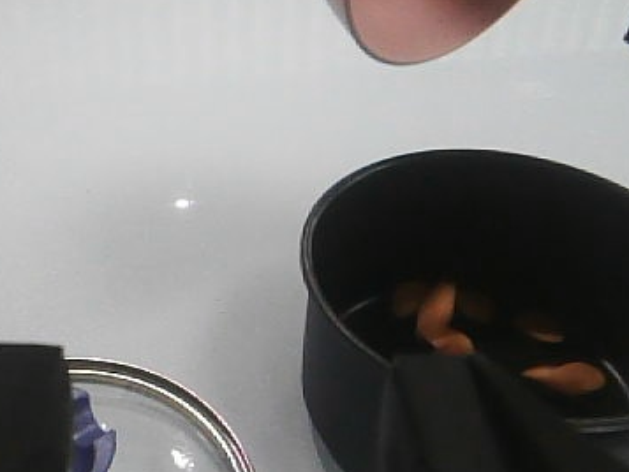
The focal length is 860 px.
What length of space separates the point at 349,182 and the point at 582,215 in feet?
0.358

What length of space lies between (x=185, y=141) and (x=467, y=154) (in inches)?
9.08

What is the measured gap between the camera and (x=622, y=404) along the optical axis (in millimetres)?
412

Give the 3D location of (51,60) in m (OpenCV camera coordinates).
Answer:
(-0.208, -0.139, 0.666)

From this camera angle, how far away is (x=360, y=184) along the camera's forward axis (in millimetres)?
410

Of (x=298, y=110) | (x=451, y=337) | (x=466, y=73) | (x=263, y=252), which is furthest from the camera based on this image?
(x=466, y=73)

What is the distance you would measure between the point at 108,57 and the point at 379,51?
1.300 ft

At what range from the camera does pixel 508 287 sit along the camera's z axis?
457mm

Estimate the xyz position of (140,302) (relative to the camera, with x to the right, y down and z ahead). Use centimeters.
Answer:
(-9.3, 3.6, 45.7)

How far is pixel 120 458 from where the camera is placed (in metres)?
0.379

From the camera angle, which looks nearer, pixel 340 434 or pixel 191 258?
pixel 340 434

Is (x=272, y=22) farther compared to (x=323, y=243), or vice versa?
(x=272, y=22)

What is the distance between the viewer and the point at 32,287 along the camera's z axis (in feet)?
1.506

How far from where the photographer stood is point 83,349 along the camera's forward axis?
1.406 ft

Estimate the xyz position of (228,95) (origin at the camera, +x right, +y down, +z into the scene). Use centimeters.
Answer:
(-6.4, -10.5, 64.1)

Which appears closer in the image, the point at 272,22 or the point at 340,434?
the point at 340,434

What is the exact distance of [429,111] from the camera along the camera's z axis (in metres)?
0.639

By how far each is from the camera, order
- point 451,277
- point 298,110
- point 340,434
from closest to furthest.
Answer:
point 340,434 → point 451,277 → point 298,110

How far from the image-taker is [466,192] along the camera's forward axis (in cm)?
43.4

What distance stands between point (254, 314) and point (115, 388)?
8.6 cm

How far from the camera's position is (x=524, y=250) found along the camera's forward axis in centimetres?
44.3

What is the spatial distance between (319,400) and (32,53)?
0.430 m

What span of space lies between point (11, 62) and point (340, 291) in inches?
14.63
